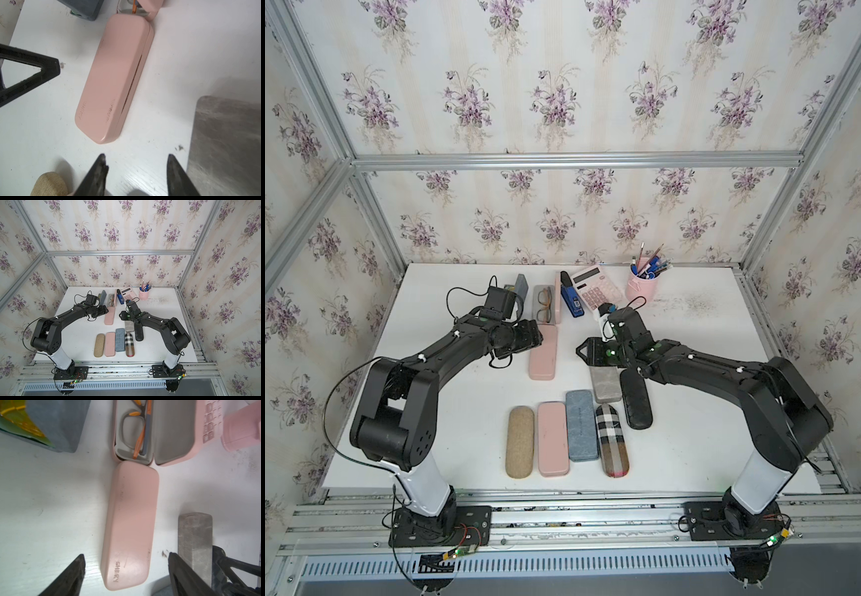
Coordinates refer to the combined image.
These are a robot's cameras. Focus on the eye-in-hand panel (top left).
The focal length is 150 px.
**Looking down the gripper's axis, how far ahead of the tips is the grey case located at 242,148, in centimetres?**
1.5 cm.

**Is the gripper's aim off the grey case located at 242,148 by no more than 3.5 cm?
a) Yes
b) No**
b

